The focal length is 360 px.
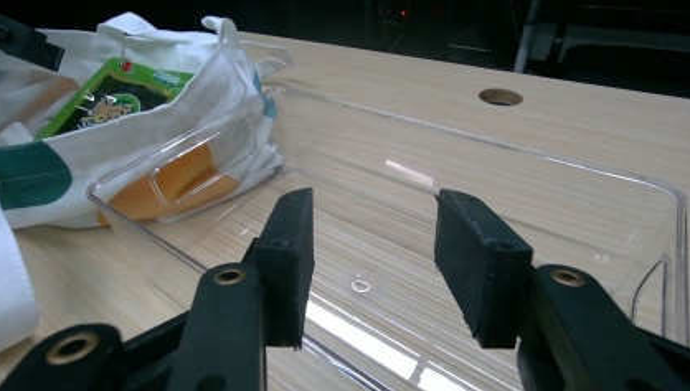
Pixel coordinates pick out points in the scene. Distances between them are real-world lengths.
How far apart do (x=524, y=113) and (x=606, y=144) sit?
0.086 metres

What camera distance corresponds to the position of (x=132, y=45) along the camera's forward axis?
0.371m

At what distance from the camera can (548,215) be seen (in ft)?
0.876

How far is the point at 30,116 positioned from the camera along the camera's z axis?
0.378m

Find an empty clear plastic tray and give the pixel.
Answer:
(491, 152)

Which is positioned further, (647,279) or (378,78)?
(378,78)

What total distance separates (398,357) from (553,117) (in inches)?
12.47

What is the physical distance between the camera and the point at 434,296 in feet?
0.715

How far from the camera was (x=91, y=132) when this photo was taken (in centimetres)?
20.8

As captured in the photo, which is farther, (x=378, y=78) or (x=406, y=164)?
(x=378, y=78)

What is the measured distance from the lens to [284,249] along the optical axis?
0.073 metres

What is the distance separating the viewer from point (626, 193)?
188mm

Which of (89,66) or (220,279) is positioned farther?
(89,66)

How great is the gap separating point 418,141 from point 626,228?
0.181 m

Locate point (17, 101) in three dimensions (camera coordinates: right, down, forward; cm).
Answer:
(-34.1, -9.8, 37.0)

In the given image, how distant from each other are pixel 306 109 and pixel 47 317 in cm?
30.3

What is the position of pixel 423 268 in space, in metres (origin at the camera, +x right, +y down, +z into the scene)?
(0.051, 0.048, 0.235)

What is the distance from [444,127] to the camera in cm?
37.0
